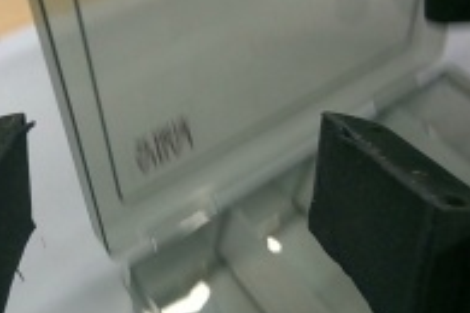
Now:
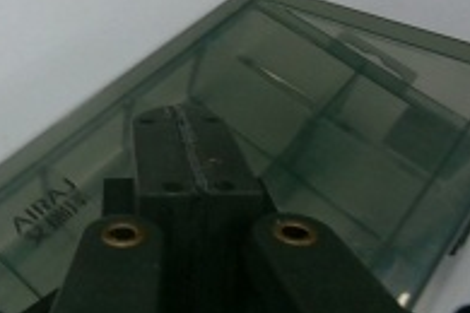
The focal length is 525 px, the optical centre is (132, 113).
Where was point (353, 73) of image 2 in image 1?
out of view
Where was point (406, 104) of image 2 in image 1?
out of view
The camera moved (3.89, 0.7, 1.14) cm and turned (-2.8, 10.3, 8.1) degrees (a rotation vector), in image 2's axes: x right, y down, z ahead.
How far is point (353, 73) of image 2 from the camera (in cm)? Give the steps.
In image 1: out of view, so can't triangulate
Depth ≈ 24.7 cm
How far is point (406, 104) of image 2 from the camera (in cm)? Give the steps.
In image 1: out of view, so can't triangulate
Depth ≈ 23.7 cm
